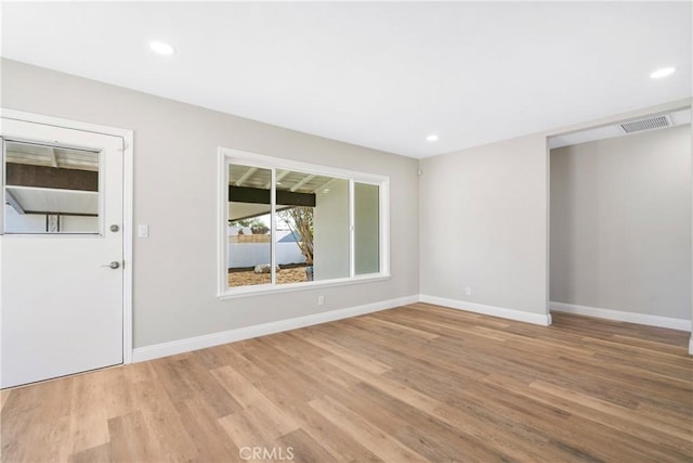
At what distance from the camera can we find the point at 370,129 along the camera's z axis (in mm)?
4176

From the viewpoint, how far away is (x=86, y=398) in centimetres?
233

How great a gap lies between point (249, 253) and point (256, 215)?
1.61 feet

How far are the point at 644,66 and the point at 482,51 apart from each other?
4.83ft

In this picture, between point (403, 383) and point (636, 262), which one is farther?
point (636, 262)

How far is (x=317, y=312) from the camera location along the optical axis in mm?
4359

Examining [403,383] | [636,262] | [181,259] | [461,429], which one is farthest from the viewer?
[636,262]

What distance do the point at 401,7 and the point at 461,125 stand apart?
237cm

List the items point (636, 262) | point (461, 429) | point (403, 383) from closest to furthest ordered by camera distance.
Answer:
point (461, 429) → point (403, 383) → point (636, 262)

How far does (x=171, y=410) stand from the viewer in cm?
218

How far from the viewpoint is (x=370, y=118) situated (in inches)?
149

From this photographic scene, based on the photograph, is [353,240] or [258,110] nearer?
[258,110]

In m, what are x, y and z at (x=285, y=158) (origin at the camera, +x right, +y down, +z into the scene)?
(-0.79, -0.94, 4.05)

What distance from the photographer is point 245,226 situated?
154 inches

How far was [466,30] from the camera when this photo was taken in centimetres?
216

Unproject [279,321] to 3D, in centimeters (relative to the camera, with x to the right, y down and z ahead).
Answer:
(-84, 114, 396)

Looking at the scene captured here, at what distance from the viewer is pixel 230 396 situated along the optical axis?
2.37 meters

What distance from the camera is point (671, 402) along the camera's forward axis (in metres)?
2.24

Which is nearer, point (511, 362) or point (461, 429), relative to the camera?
point (461, 429)

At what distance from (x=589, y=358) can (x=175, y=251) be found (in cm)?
430

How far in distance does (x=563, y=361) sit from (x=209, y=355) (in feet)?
11.5

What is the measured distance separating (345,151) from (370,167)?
551mm

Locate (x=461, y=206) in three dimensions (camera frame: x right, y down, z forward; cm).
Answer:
(191, -41, 517)
